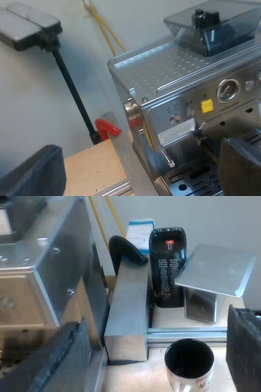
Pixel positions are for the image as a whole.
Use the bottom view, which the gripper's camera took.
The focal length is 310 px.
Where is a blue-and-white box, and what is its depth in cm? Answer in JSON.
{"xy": [140, 229], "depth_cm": 91.8}
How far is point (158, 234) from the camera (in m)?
0.731
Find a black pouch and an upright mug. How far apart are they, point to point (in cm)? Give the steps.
Black pouch: pixel (168, 267), depth ≈ 67.9 cm
Upright mug: pixel (189, 364), depth ≈ 56.7 cm
Difference in the image plane ≈ 18.2 cm
Depth difference = 67.9 − 56.7 = 11.2 cm
Straight-line distance = √(difference in the image plane² + depth difference²) = √(18.2² + 11.2²) = 21.4 cm
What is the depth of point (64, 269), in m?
0.437
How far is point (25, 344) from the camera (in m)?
0.607
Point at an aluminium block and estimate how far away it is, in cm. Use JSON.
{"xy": [128, 310], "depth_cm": 64.5}
